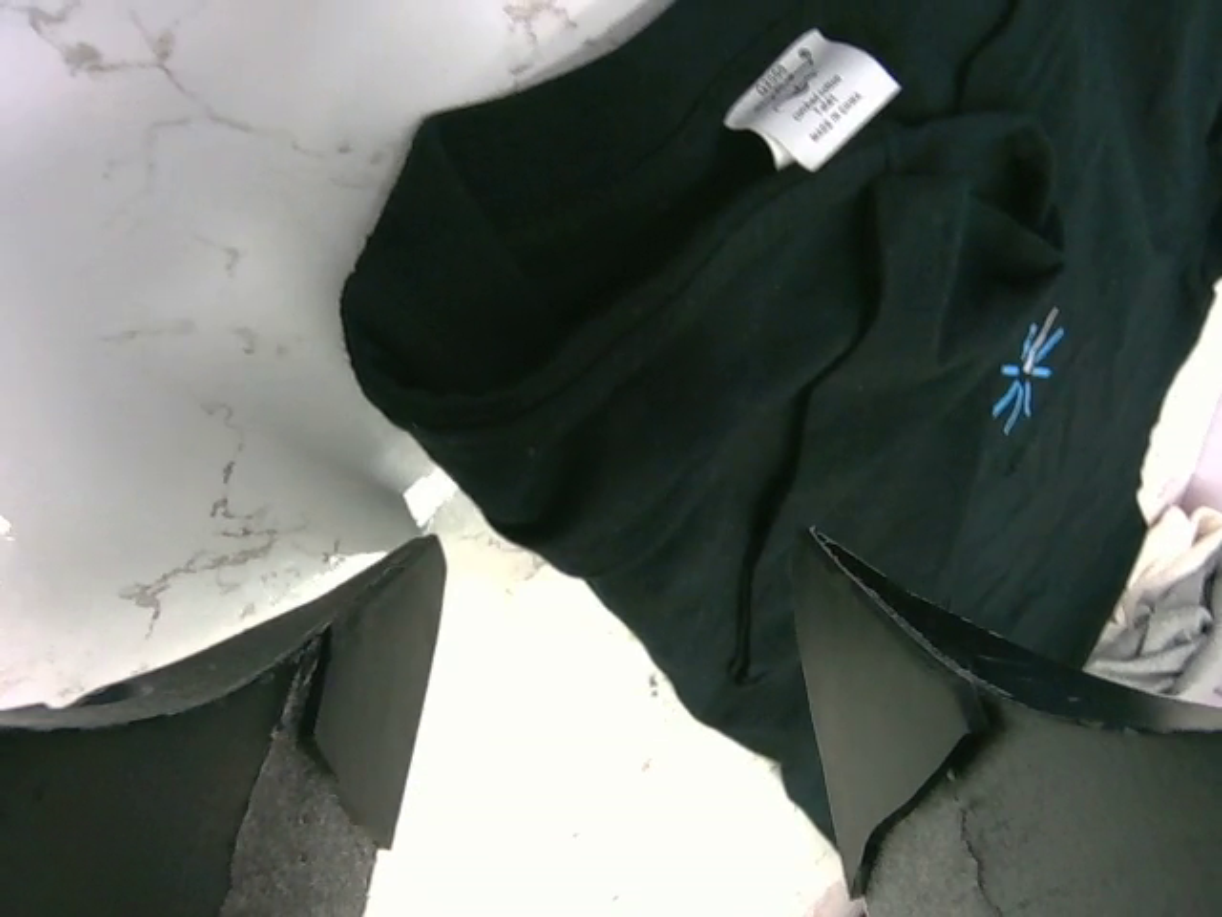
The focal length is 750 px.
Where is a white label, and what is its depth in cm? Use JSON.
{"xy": [825, 86], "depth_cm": 15.1}
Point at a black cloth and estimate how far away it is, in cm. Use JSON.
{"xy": [728, 291], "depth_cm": 15.1}
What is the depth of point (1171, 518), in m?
0.67
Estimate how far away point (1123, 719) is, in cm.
6.0
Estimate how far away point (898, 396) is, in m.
0.21
